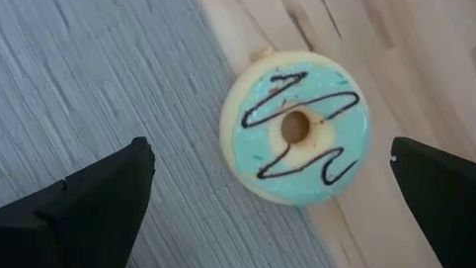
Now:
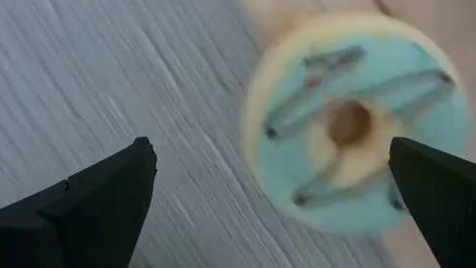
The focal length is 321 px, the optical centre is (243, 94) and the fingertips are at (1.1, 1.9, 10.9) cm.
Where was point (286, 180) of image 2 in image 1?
[253, 162]
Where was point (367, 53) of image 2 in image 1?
[309, 76]
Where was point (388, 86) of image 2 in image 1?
[321, 98]
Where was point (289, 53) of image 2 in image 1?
[260, 73]
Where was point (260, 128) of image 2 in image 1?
[238, 121]
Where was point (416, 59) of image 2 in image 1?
[338, 82]
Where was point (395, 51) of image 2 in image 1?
[325, 76]
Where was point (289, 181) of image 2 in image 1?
[255, 163]
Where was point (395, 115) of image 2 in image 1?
[326, 118]
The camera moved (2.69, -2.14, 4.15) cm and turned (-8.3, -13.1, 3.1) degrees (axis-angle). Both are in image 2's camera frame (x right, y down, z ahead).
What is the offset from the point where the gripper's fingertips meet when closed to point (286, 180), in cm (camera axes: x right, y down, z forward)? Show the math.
Match in image 1: (253, 162)
Lens distortion: small
With the camera's turn undone = (253, 162) rotated by (8.3, 13.1, -3.1) degrees = (330, 113)
Parallax in y = 113 − 180 = -67 px
Pixels from centre = 113 − 94 = 19 px
Depth = (focal length × move down − pixels from centre × move ahead) / parallax = (321 × (-2.14) − 19 × 4.15) / (-67) = (-686.94 − 78.85) / (-67) = -765.79 / (-67) = 11.4 cm
Right of the camera = (x − centre x) × depth / focal length = (286 − 243) × 11.4 / 321 = 1.5 cm
Down from the camera = (y − centre y) × depth / focal length = (180 − 94) × 11.4 / 321 = 3.1 cm
Offset = (right, down, depth) − fingertips = (1.5, 3.1, 11.4) − (1.1, 1.9, 10.9) = (0.4, 1.2, 0.5) cm
Would the fingertips close on that exact spot? maybe
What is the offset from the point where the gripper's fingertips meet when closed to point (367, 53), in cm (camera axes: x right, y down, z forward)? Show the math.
Match in image 1: (309, 76)
Lens distortion: small
With the camera's turn undone = (309, 76) rotated by (8.3, 13.1, -3.1) degrees = (391, 19)
Parallax in y = 19 − 53 = -34 px
Pixels from centre = 19 − 94 = -75 px
Depth = (focal length × move down − pixels from centre × move ahead) / parallax = (321 × (-2.14) − (-75) × 4.15) / (-34) = (-686.94 − (-311.25)) / (-34) = -375.69 / (-34) = 11.0 cm
Right of the camera = (x − centre x) × depth / focal length = (367 − 243) × 11.0 / 321 = 4.2 cm
Down from the camera = (y − centre y) × depth / focal length = (53 − 94) × 11.0 / 321 = -1.4 cm
Offset = (right, down, depth) − fingertips = (4.2, -1.4, 11.0) − (1.1, 1.9, 10.9) = (3.1, -3.3, 0.1) cm
Would the fingertips close on that exact spot? no
